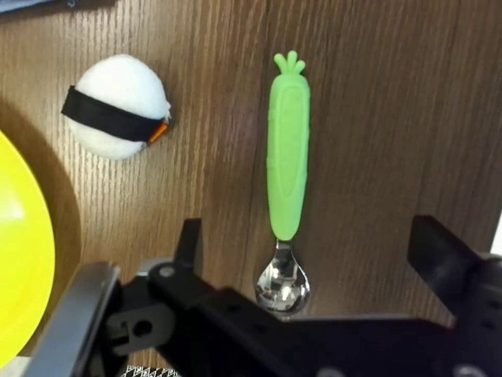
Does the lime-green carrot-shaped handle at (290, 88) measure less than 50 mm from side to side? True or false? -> true
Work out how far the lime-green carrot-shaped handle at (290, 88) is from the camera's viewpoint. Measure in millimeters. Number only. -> 184
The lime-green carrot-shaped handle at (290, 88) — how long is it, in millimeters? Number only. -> 97
